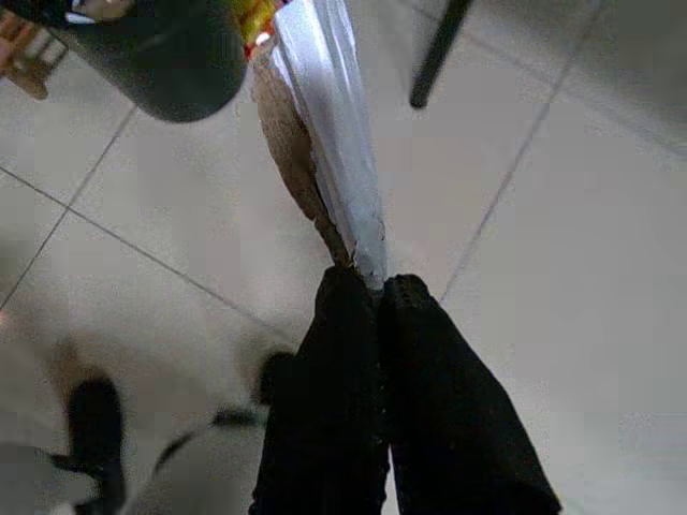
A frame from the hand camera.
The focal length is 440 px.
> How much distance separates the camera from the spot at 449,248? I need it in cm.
It's roughly 69.1cm from the lens.
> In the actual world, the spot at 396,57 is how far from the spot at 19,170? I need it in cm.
Around 64.3cm, point to point.
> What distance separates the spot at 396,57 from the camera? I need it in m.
Depth: 0.735m.
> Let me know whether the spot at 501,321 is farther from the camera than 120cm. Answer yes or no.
No
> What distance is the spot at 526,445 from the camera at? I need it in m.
About 0.061m.
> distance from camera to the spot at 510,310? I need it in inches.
That's 25.5in.
